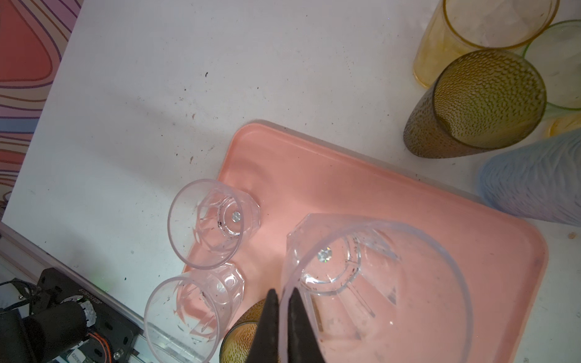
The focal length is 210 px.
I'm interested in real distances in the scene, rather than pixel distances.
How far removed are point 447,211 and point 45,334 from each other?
53.2 cm

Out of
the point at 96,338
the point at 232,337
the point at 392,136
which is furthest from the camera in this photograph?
the point at 96,338

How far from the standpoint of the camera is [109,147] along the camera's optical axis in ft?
1.107

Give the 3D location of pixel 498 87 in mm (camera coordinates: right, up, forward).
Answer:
(183, 77, 191)

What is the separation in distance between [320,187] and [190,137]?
0.693ft

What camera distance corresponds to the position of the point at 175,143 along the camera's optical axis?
32.0cm

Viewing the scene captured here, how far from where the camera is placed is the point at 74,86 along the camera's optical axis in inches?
14.12

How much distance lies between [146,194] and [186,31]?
0.256 metres

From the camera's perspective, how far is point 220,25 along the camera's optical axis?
326 mm

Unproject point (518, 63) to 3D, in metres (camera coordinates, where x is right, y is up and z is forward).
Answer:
(0.181, 0.088, 0.173)

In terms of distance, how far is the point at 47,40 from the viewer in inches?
15.15

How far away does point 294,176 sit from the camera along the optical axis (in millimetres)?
287

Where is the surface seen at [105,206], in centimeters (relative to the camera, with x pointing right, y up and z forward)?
(-30.7, -3.8, 33.0)

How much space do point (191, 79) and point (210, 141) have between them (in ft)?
0.335

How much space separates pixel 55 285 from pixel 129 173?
0.207 m

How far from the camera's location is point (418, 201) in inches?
10.30

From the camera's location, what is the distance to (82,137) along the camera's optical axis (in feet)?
1.139

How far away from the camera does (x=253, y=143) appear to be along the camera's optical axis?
0.298 m

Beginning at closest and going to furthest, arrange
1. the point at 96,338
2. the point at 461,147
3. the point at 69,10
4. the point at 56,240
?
the point at 461,147 < the point at 96,338 < the point at 56,240 < the point at 69,10

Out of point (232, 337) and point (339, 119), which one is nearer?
point (232, 337)

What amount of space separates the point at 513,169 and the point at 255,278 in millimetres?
300

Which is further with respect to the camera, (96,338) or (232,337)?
(96,338)

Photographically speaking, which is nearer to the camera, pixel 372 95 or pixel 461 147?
pixel 461 147
